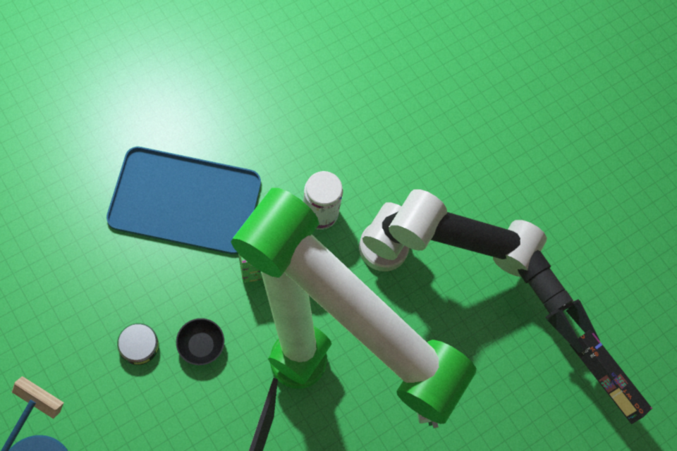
Query: Estimate the distance from the camera to the box at (x=612, y=378). [feet] Use a full sentence.
Result: The camera is separated from the box at (x=612, y=378) by 6 feet.
Query: Can you tell how far the can at (x=137, y=344) is from the camera? [feet] Use a full sentence.
Result: The camera sees the can at (x=137, y=344) at a depth of 6 feet.
Query: How long would a straight line from the bowl at (x=199, y=341) to the spot at (x=231, y=230) be? [feet] Use a full sentence.
Result: In the real scene, the bowl at (x=199, y=341) and the spot at (x=231, y=230) are separated by 1 foot, point to point.
Query: Tell me the distance from the viewpoint to the bowl at (x=199, y=341). [feet] Use a full sentence.
Result: Seen from the camera, the bowl at (x=199, y=341) lies at a depth of 7 feet.
Query: 10 feet — is the spot at (x=295, y=356) closer than that to the camera? Reply YES or NO.
Result: YES
Query: i need the depth for the tray at (x=182, y=199)
[feet] Use a full sentence.
Result: From the viewpoint of this photo, the tray at (x=182, y=199) is 7 feet away.
Query: Find the distance between the spot at (x=580, y=254) and the camera. [feet] Use a full sentence.
Result: Along the camera's viewing axis, the spot at (x=580, y=254) is 7 feet out.
Query: Would the spot at (x=113, y=201) be more than 13 feet from the camera in this shot? Reply YES or NO.
Result: NO
